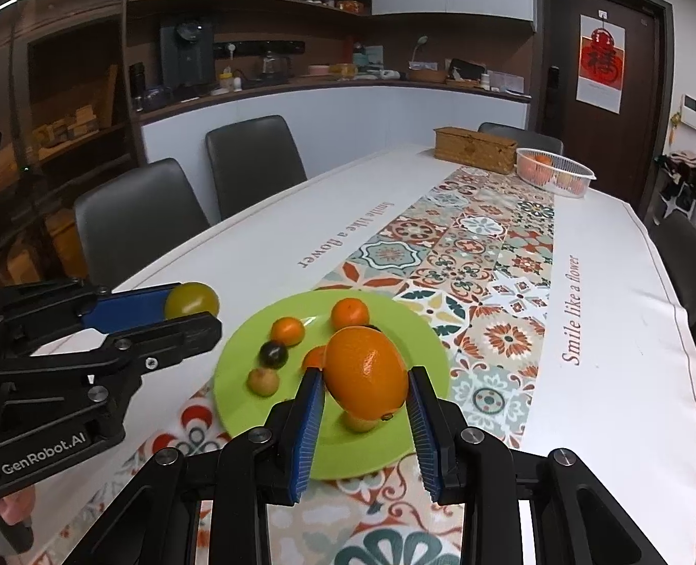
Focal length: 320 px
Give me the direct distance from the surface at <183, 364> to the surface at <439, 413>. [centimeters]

30.9 centimeters

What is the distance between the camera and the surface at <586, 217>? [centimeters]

60.1 centimeters

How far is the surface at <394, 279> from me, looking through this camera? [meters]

0.417 meters

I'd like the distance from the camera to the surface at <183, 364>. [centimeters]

30.8 centimeters

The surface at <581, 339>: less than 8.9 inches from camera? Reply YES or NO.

NO

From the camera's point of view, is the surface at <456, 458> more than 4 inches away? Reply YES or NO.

NO

